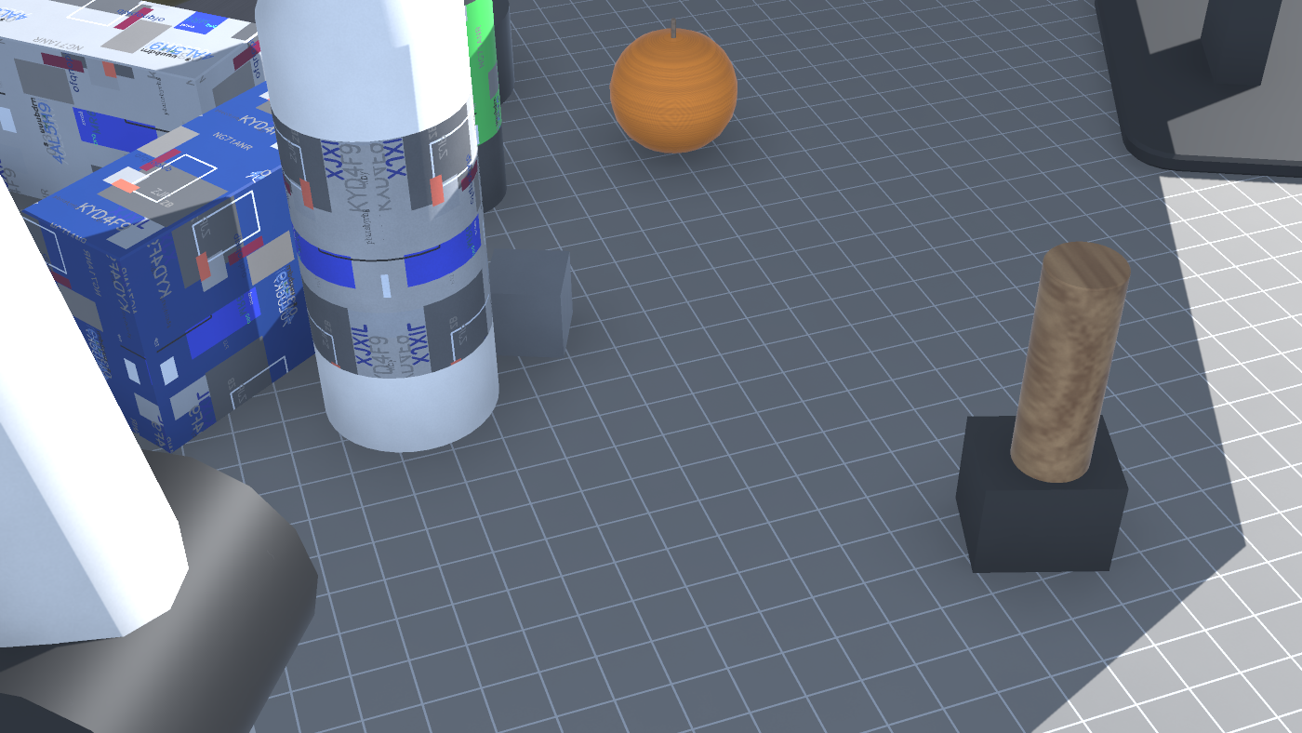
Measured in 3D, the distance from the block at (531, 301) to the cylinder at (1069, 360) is ten inches.
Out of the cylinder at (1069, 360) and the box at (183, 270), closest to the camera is the cylinder.
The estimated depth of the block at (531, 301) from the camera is twenty-eight inches.
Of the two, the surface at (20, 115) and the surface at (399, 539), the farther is the surface at (20, 115).
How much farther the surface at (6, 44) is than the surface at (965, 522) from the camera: six inches.
